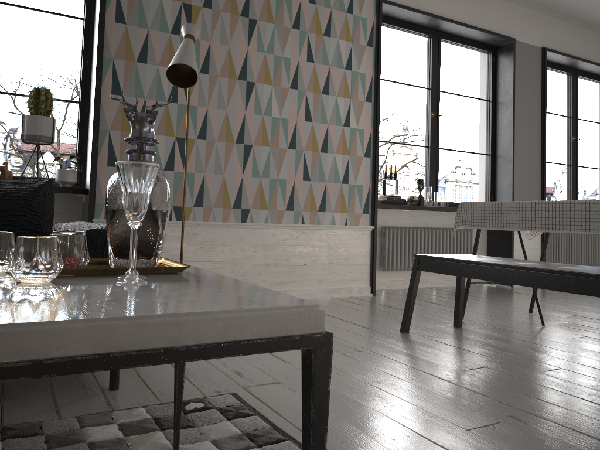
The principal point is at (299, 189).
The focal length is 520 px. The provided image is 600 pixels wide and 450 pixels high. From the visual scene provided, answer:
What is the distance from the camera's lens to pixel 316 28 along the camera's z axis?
4.30 meters

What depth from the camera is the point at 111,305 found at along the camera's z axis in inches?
28.8

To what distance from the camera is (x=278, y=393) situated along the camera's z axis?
189 centimetres

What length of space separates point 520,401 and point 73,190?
280 centimetres

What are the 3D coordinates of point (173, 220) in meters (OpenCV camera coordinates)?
(-0.89, 0.22, 3.66)

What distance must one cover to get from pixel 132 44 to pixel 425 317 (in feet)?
8.96

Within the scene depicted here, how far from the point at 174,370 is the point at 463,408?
1.03 m

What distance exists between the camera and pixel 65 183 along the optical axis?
10.8ft

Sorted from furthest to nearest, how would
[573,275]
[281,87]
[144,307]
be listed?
[281,87], [573,275], [144,307]

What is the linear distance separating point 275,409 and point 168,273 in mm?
818

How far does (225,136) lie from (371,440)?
2.73 m

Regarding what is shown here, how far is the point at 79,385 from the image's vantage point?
1.91 m

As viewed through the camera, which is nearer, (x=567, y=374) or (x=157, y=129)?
(x=567, y=374)

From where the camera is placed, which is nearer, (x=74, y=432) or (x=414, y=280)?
(x=74, y=432)

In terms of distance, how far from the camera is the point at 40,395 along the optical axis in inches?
71.0

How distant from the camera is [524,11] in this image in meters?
5.63

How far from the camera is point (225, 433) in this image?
149 cm

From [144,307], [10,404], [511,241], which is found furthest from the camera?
[511,241]

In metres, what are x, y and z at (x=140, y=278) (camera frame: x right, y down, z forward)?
(-0.32, 0.18, 1.04)

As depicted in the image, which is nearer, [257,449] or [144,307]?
[144,307]

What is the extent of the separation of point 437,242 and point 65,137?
3111 centimetres

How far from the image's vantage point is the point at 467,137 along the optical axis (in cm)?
4888

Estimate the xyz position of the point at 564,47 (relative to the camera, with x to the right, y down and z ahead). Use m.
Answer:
(3.04, -1.63, 5.96)
